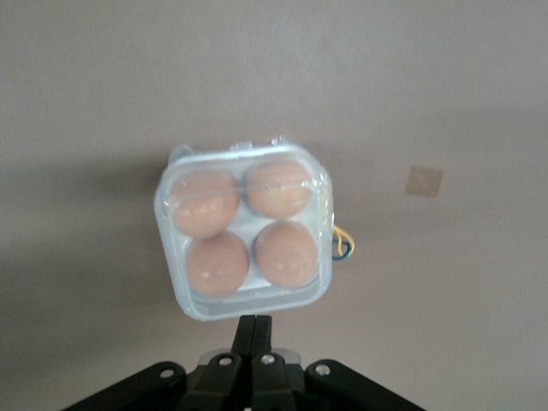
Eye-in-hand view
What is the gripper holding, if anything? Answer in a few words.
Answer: Nothing clearly visible in its grip
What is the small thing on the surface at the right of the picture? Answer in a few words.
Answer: A small tan square patch
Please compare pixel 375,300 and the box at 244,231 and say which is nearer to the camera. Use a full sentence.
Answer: Out of pixel 375,300 and the box at 244,231, closest to the camera is the box at 244,231.
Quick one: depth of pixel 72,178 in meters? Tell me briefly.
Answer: The camera sees pixel 72,178 at a depth of 0.226m.
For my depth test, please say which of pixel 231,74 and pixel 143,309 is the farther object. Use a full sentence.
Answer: Checking pixel 231,74 against pixel 143,309, the farther from the camera turns out to be pixel 143,309.
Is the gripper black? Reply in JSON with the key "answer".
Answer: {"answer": "yes"}
